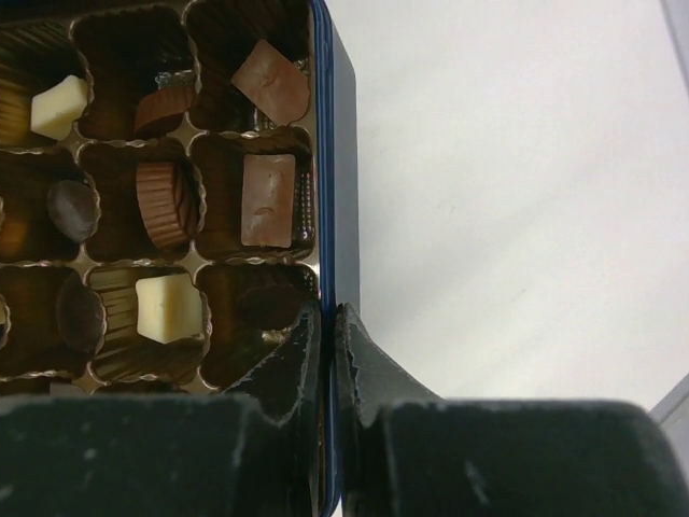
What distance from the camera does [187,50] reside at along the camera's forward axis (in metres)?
0.174

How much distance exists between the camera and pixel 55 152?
171 millimetres

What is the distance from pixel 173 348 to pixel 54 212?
0.236 ft

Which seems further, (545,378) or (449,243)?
(545,378)

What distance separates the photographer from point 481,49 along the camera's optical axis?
329 millimetres

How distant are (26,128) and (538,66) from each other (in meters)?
0.332

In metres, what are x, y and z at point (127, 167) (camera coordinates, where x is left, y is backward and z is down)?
(0.085, -0.180, -0.036)

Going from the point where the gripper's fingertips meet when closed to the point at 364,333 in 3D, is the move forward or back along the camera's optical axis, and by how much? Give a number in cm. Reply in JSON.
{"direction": "back", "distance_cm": 3.6}

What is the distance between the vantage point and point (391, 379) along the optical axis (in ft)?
0.278

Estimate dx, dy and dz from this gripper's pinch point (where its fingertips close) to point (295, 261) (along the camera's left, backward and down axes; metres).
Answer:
(0.012, -0.012, -0.016)

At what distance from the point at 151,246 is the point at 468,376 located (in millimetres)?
241

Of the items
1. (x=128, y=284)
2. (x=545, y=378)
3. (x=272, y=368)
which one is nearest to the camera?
(x=272, y=368)

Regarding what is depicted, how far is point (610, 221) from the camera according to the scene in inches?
15.13

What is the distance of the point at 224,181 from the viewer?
175mm

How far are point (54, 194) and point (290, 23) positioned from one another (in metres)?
0.114

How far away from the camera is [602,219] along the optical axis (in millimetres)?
381

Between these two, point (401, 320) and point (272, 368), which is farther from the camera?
point (401, 320)

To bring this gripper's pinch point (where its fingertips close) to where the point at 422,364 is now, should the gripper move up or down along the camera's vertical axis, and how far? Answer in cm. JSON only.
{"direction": "down", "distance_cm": 5.6}

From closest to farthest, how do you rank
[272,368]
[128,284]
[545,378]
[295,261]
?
[272,368]
[295,261]
[128,284]
[545,378]

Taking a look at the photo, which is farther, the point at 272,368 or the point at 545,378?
the point at 545,378

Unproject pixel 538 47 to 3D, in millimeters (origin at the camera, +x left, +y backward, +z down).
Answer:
(-145, -348, -157)

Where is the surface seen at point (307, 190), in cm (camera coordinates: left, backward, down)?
(1.4, -17.4, -2.5)

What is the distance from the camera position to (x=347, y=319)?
0.123 m

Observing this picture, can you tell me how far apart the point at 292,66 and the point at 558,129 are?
0.888 ft

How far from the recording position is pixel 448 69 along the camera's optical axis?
0.319m

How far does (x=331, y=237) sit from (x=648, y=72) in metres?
0.397

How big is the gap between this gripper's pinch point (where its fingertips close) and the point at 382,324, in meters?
0.163
